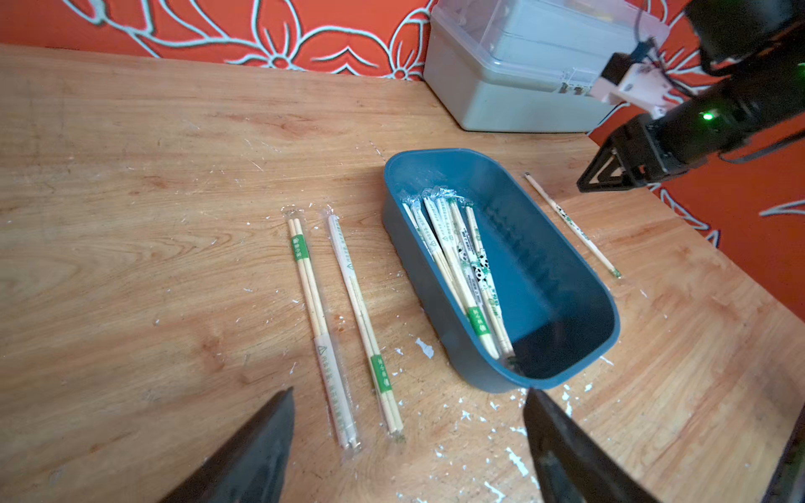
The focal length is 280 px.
Q1. How far should I advance the hand so its fingertips are level with the blue storage box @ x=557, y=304?
A1. 181 millimetres.

Q2. Which way to the blue storage box from the tool tip, left or right?
A2. Right.

